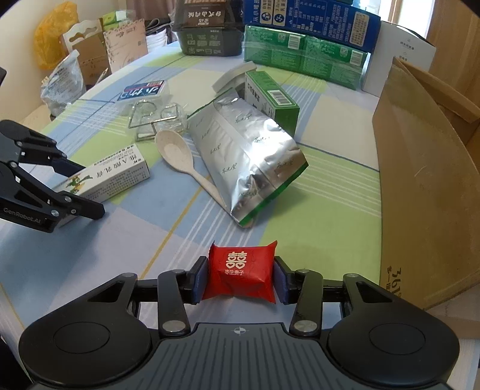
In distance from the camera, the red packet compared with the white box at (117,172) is closer.
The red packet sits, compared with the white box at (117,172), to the right in the photo.
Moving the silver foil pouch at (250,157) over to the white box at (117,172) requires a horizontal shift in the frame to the left.
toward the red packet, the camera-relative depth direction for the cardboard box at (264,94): closer
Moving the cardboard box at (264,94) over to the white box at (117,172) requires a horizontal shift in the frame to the left.
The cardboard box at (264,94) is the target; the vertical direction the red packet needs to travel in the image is up.
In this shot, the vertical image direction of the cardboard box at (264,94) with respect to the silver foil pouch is up.
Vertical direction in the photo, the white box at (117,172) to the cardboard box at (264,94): up.
